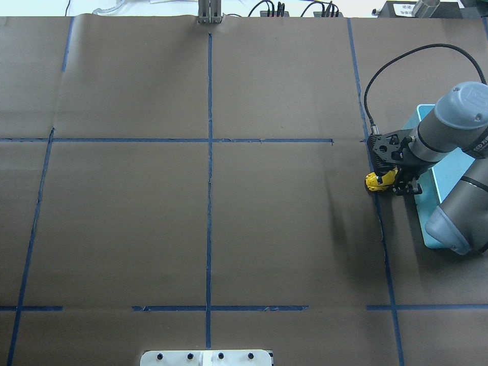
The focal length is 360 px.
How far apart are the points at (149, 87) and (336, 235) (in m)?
0.606
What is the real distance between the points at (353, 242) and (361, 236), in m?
0.023
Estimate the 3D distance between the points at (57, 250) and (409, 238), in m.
0.799
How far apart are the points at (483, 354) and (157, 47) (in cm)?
106.0
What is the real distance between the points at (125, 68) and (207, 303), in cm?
65.2
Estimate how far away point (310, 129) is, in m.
0.908
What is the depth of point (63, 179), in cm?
85.7
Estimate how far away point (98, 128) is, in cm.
90.6
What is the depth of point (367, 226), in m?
0.822
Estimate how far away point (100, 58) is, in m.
0.982
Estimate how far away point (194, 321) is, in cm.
74.5
